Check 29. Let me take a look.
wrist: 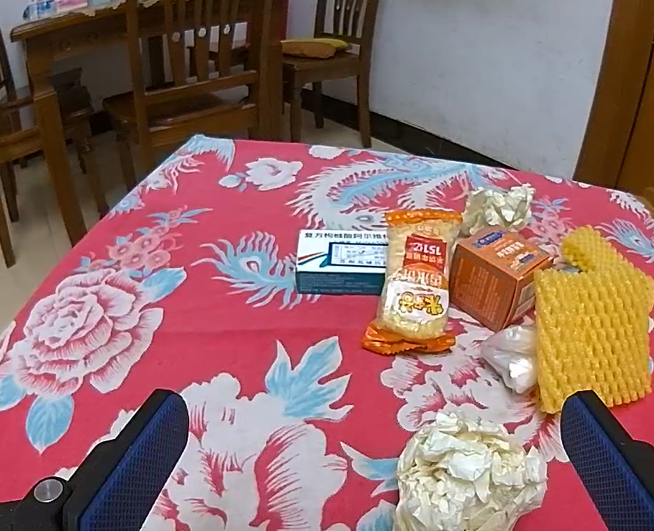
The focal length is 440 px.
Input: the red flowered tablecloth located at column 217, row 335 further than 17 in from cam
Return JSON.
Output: {"answer": false}
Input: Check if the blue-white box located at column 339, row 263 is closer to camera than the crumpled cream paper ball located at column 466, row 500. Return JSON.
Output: {"answer": false}
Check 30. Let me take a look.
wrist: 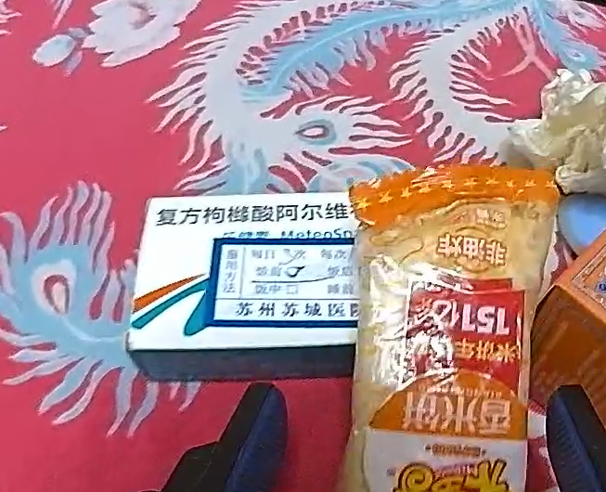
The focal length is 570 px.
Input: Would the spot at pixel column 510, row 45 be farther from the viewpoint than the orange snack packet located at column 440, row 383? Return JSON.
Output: {"answer": true}
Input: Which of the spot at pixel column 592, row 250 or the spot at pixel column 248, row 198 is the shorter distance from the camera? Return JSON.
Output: {"answer": "spot at pixel column 592, row 250"}
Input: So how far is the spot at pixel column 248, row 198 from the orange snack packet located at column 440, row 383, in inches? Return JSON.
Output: {"answer_in": 3.2}
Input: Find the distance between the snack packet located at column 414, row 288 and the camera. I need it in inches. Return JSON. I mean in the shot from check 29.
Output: {"answer_in": 9.9}
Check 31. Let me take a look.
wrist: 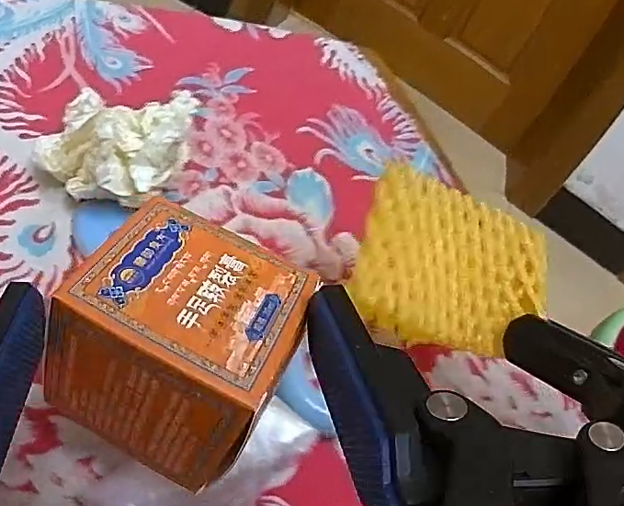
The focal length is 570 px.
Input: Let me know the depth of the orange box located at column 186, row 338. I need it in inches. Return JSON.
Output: {"answer_in": 4.3}
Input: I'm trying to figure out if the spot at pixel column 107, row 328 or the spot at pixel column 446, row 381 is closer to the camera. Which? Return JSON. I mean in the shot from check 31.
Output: {"answer": "spot at pixel column 107, row 328"}
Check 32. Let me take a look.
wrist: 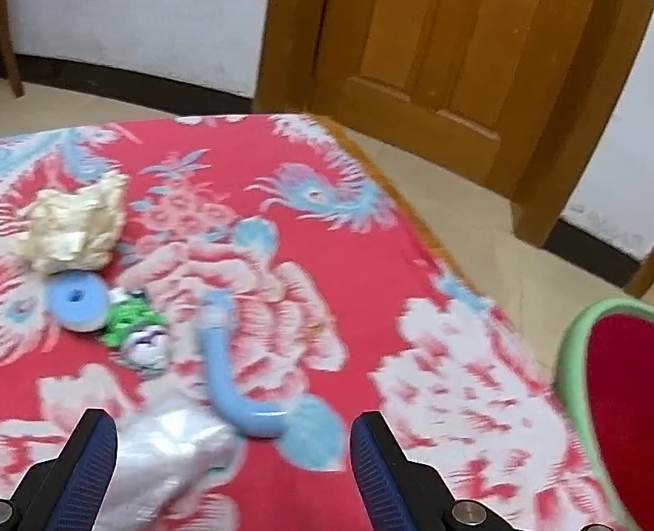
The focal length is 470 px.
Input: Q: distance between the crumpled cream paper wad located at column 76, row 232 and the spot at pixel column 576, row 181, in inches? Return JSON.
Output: {"answer_in": 53.1}
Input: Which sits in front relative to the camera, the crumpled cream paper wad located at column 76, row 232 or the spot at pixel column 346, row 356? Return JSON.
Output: {"answer": "crumpled cream paper wad located at column 76, row 232"}
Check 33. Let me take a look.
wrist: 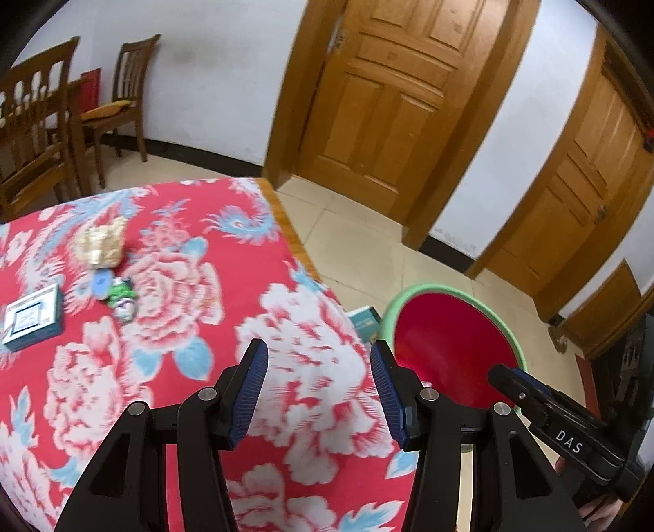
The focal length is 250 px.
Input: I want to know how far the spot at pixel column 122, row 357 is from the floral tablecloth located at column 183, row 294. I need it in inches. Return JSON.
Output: {"answer_in": 3.4}
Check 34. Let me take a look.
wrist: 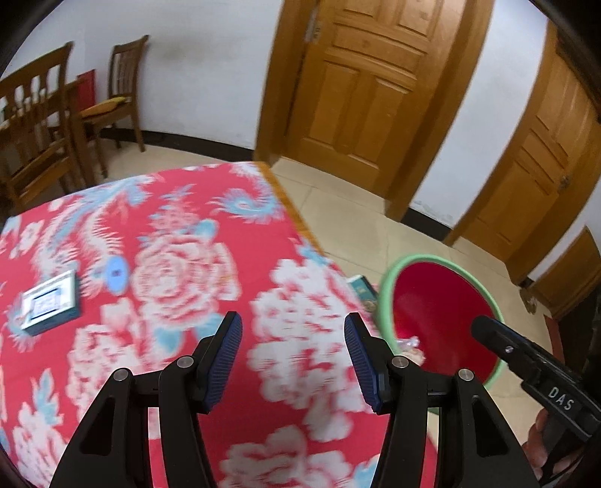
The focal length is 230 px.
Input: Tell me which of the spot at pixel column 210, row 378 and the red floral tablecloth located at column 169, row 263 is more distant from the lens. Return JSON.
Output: {"answer": "red floral tablecloth located at column 169, row 263"}
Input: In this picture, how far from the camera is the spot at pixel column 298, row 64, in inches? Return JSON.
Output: {"answer_in": 40.0}
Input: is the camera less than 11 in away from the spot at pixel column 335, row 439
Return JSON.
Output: {"answer": true}
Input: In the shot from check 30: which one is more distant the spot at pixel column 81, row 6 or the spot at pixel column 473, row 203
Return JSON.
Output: {"answer": "spot at pixel column 81, row 6"}
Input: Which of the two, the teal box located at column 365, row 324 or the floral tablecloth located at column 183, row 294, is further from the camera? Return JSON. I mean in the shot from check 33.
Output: {"answer": "teal box"}
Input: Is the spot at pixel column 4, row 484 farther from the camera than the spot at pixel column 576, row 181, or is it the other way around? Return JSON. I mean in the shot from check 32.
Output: {"answer": "spot at pixel column 576, row 181"}
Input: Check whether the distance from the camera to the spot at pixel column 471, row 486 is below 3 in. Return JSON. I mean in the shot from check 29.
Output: {"answer": false}
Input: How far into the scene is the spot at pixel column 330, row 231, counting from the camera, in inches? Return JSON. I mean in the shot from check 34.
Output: {"answer_in": 45.3}
